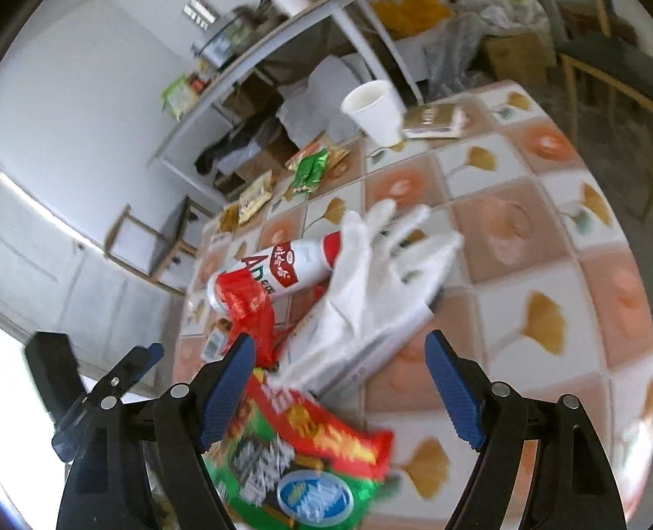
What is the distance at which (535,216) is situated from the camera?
178 mm

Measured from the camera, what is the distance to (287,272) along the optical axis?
0.894ft

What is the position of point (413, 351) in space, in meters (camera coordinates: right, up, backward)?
(0.068, -0.069, -0.197)

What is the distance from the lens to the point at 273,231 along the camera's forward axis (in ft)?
1.349

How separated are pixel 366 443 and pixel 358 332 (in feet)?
0.288

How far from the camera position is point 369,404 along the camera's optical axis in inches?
7.66

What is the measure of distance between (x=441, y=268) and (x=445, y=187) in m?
0.107

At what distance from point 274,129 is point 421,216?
1.220 meters

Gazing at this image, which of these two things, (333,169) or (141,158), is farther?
(141,158)

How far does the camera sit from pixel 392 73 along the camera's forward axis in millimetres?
1157

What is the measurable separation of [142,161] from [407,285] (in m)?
1.949

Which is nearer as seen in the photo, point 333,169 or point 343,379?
point 343,379

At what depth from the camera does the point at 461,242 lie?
0.215 m

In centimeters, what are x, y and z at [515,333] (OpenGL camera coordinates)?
(13.5, -4.9, -15.2)

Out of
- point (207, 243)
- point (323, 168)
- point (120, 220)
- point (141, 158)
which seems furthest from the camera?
point (141, 158)

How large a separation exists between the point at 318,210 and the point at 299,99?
1.073 metres

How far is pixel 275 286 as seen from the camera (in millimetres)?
281

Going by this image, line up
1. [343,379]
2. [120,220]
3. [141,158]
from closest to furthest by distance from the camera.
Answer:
1. [343,379]
2. [120,220]
3. [141,158]

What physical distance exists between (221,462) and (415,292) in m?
0.220

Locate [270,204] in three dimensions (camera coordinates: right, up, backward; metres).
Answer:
(-0.102, 0.109, -0.467)

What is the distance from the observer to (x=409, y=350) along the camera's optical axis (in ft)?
0.654

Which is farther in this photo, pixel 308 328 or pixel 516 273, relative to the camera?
pixel 308 328

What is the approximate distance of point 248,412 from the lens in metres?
0.191
